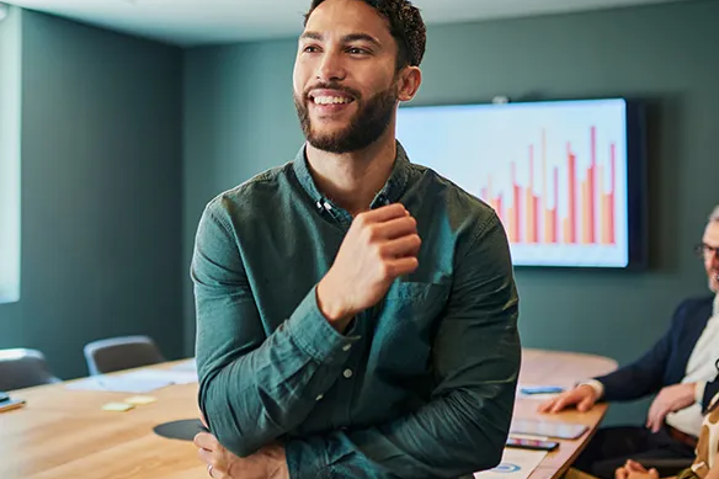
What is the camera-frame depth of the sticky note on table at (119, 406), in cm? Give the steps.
Opposite edges: (101, 406), (133, 406)
Physical span across the line of sight: about 10.2 cm
Span in the image = 133 - 101 = 32 px
Focal length: about 850 px
Depth = focal length * physical span / span in the image = 850 * 10.2 / 32 = 270.9 cm
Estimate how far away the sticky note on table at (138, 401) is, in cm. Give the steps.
Opposite edges: (124, 400), (156, 398)
Physical span across the line of sight: about 10.9 cm
Span in the image = sqrt((156 - 124)^2 + (400 - 398)^2) = 32 px
Depth = focal length * physical span / span in the image = 850 * 10.9 / 32 = 289.5 cm
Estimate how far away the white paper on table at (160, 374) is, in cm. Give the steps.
Opposite edges: (125, 372), (198, 381)
Physical span across the line of sight: about 29.4 cm
Span in the image = sqrt((198 - 125)^2 + (381 - 372)^2) = 74 px
Depth = focal length * physical span / span in the image = 850 * 29.4 / 74 = 337.7 cm
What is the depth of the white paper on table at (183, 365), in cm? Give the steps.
Opposite edges: (171, 368), (195, 362)
Physical span across the line of sight: about 11.0 cm
Span in the image = sqrt((195 - 171)^2 + (368 - 362)^2) = 25 px
Depth = focal length * physical span / span in the image = 850 * 11.0 / 25 = 374.0 cm
